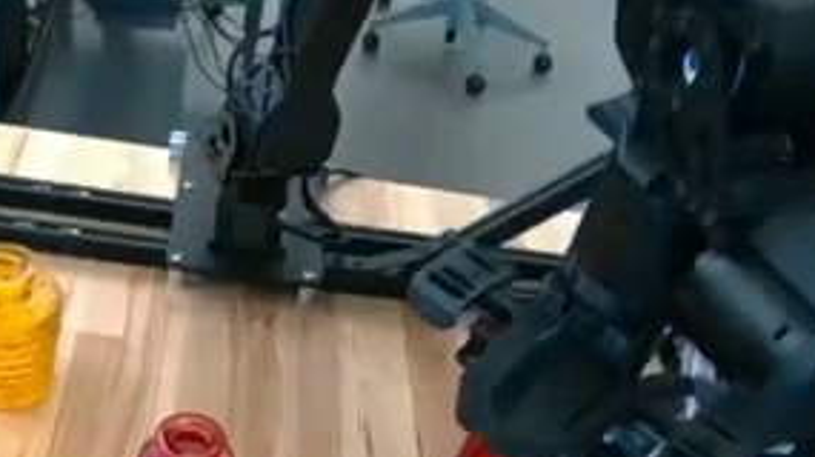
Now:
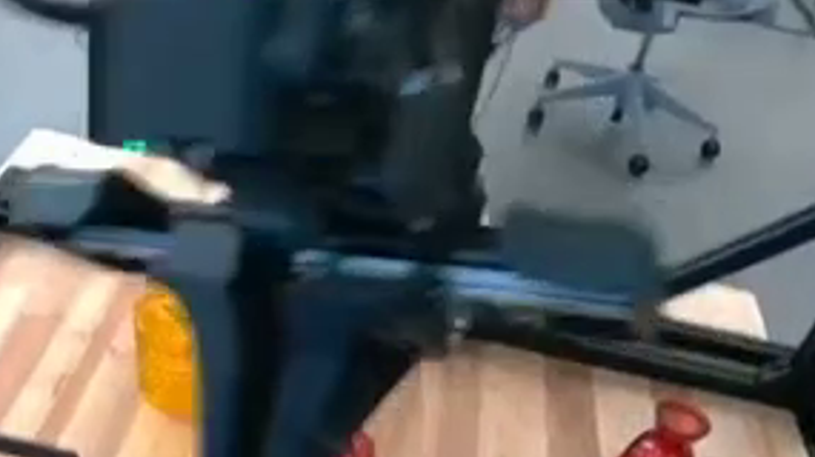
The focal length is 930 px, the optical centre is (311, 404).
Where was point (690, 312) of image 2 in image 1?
[538, 241]
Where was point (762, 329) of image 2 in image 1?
hidden
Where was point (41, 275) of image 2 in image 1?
out of view
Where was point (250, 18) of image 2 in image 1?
moved
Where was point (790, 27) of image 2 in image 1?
out of view
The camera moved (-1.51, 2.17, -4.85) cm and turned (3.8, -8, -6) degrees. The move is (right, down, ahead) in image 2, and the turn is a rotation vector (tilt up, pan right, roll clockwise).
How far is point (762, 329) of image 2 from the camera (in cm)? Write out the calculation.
In image 1: hidden, so can't triangulate
Estimated depth ≈ 89.1 cm
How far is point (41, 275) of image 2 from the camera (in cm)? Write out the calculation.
In image 1: out of view, so can't triangulate
Estimated depth ≈ 78.6 cm
